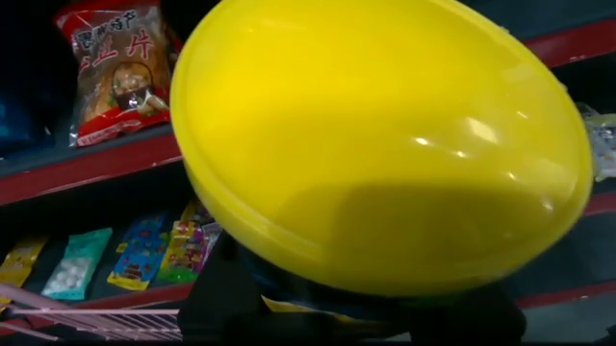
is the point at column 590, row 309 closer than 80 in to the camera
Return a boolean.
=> True
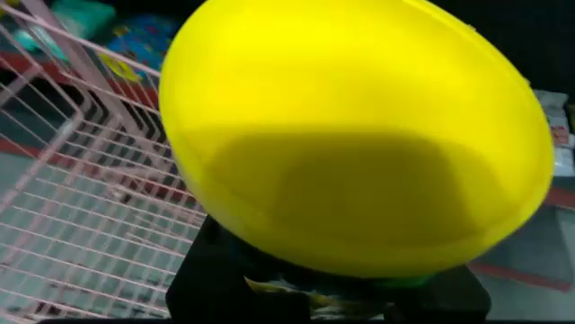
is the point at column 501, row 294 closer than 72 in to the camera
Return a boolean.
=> True
